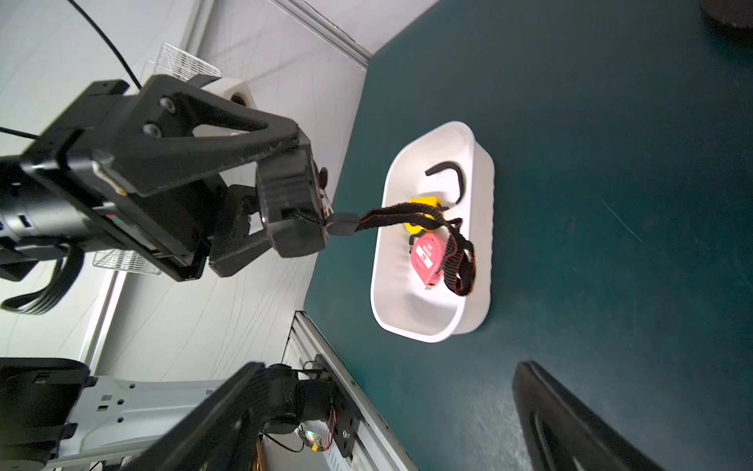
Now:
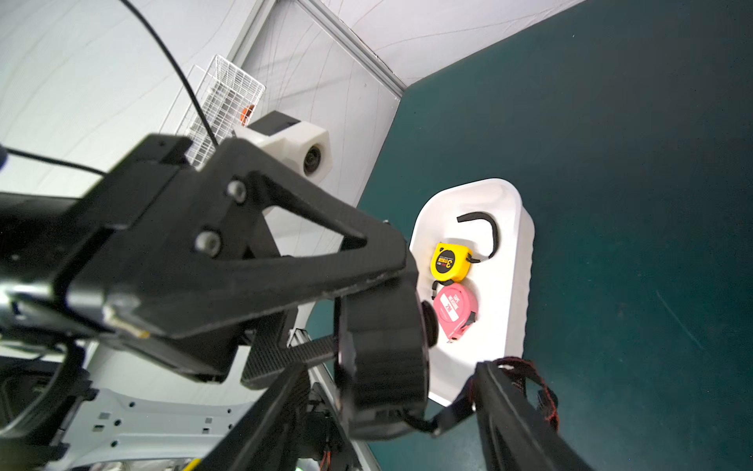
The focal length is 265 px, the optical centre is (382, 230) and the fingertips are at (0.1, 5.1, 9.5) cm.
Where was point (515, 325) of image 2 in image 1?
[480, 256]
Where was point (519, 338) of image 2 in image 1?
[485, 269]
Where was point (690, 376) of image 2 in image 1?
[632, 269]
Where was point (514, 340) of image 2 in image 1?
[481, 271]
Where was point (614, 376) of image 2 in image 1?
[569, 284]
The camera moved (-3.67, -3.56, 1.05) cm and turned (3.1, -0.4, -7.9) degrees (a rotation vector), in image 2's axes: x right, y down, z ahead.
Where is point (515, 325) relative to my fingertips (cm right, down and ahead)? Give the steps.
Match in image 1: (480, 256)
Lens distortion: small, but non-square pixels can throw off triangulation
Estimated depth ~ 27.1 cm
Right of the camera ~ 13.6 cm
Down from the camera ~ 9.1 cm
Offset = (right, down, depth) - fingertips = (13.6, 9.1, 27.1) - (0.1, 5.1, 9.5) = (13.5, 4.0, 17.6) cm
If I closed now, would that point be between the fingertips? no
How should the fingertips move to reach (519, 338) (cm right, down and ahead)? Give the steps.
Match in image 1: (485, 269)
Lens distortion: small, but non-square pixels can throw off triangulation
Estimated depth ~ 28.2 cm
Right of the camera ~ 14.6 cm
Down from the camera ~ 10.7 cm
Offset = (right, down, depth) - fingertips = (14.6, 10.7, 28.2) - (0.1, 5.1, 9.5) = (14.5, 5.6, 18.7) cm
If I closed now, would that point be between the fingertips? no
